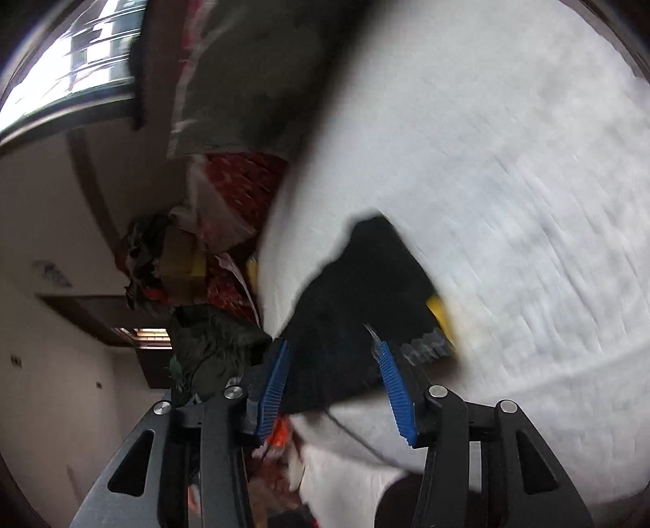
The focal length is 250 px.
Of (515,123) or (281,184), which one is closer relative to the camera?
(515,123)

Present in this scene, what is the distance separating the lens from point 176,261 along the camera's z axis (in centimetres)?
88.0

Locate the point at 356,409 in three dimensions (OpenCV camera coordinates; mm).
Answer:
(29, 146, 252)

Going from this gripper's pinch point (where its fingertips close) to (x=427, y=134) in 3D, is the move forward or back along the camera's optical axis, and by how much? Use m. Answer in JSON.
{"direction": "forward", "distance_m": 0.021}

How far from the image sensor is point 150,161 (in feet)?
2.136

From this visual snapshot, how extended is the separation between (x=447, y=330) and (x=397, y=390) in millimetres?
74

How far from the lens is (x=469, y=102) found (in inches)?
4.47

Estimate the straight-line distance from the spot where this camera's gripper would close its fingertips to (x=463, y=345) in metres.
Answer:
0.079

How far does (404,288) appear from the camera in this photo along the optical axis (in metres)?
0.164

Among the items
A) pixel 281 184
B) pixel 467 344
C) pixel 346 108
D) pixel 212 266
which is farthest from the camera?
pixel 212 266

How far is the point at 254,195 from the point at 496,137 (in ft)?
2.073

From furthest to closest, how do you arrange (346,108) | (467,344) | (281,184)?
(281,184) → (346,108) → (467,344)

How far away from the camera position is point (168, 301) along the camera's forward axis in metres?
0.935

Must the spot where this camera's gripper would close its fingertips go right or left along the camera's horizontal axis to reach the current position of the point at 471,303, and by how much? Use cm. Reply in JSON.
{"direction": "right", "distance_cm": 7.9}

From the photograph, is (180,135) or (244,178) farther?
(244,178)

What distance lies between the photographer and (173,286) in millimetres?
896

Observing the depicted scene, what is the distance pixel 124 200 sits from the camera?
0.738 metres

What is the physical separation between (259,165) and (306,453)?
0.710 m

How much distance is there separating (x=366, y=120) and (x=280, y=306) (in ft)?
1.346

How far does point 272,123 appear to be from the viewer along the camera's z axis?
37.4cm

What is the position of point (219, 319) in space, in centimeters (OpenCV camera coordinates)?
(-35.5, 13.2, 74.0)

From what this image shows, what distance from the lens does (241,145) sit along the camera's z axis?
0.401 m

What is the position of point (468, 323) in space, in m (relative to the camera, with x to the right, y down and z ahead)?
(0.080, 0.026, 0.129)

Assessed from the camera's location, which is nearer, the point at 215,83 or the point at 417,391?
the point at 417,391

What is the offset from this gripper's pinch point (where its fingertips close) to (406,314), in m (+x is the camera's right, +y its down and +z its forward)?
(0.048, -0.013, 0.029)

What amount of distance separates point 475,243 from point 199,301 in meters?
1.112

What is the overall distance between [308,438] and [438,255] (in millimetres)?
500
